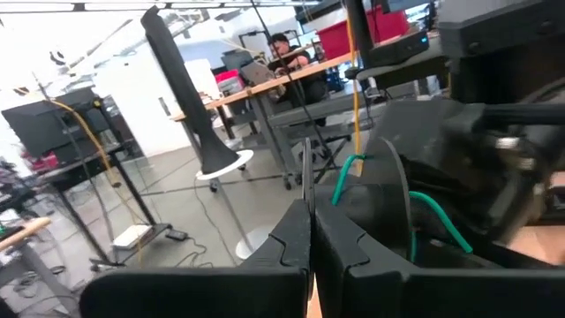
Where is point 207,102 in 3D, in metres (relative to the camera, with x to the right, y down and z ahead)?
(-0.754, -0.580, 2.773)

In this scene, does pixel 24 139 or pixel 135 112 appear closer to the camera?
pixel 24 139

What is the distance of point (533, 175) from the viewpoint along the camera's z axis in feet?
0.466

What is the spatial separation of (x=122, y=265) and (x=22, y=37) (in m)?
3.676

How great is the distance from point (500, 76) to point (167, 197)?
402.7 cm

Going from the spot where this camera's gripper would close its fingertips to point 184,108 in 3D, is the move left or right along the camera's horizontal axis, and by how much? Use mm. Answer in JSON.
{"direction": "left", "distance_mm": 602}

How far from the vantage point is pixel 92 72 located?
16.084ft

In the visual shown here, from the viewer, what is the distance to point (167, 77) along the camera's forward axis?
1.623 metres

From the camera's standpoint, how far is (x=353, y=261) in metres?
0.061

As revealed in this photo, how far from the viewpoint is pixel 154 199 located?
3.897 meters

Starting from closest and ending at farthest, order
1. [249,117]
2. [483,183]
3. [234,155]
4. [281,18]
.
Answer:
[483,183], [234,155], [249,117], [281,18]

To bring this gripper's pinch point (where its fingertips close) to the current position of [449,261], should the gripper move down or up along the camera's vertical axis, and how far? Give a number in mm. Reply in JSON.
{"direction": "down", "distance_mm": 29}

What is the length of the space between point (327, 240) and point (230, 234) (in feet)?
7.627

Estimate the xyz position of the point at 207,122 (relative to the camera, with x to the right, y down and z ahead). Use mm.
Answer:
(-464, -238, 1728)

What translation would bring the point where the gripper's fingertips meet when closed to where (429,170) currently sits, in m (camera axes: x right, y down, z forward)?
(0.057, -0.015, 0.022)

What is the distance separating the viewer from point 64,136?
2059 millimetres

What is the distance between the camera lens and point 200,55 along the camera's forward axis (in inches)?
193.10

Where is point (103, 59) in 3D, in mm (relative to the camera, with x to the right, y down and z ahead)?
(-3147, -1775, 4920)

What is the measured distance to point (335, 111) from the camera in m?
2.140

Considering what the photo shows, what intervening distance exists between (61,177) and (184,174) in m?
2.244

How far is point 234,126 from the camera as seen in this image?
11.671ft

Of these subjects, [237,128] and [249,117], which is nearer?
[249,117]

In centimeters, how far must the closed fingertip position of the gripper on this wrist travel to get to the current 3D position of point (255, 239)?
201.4

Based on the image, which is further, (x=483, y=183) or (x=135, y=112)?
(x=135, y=112)

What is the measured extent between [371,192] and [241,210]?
2577 mm

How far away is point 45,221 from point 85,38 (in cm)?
413.5

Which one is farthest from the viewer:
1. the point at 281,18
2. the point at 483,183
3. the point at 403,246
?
the point at 281,18
